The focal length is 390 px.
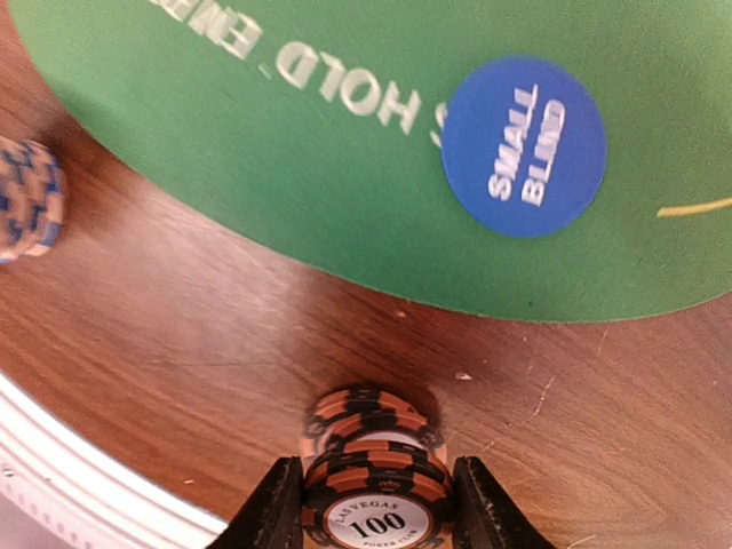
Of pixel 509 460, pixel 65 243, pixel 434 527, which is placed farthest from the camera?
pixel 509 460

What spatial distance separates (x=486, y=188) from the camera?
0.316 ft

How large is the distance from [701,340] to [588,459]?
0.226 feet

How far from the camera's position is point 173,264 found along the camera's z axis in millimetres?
108

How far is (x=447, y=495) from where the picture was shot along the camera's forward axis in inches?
3.01

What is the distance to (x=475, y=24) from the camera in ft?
0.284

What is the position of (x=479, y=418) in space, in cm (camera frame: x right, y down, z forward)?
(3.7, 5.0, 12.4)

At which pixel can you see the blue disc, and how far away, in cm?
(523,146), 9.3 cm

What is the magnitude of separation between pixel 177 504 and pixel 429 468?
13.3cm

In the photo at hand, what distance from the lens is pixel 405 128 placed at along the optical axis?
9.5cm

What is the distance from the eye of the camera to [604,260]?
0.105 m

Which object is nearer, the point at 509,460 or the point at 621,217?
the point at 621,217

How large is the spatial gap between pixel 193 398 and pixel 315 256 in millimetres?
70

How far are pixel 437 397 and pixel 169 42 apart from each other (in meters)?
0.136

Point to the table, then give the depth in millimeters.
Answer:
(172, 343), 116 millimeters

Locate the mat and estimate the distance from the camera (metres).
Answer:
(286, 172), 0.098 metres

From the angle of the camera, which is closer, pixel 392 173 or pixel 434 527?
pixel 434 527

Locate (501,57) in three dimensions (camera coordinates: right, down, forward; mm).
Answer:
(34, -56, 87)

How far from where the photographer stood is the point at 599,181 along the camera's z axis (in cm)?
9.5

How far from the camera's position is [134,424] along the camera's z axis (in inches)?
4.99
